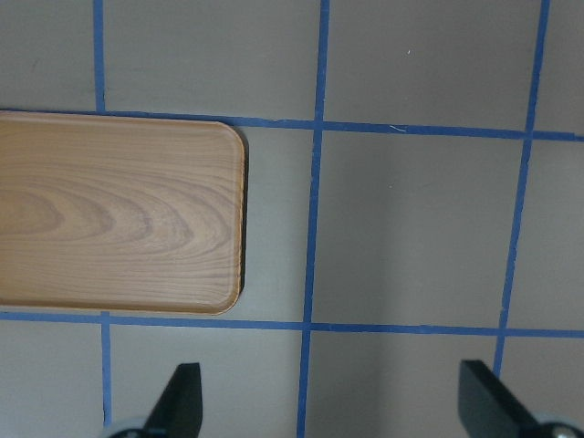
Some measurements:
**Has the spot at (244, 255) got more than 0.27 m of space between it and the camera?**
yes

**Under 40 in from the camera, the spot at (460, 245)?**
yes

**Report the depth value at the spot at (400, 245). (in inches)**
19.9 in

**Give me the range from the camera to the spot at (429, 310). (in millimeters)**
519 mm

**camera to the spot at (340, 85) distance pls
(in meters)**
0.476 m

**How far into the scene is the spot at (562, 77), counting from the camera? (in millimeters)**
480 mm

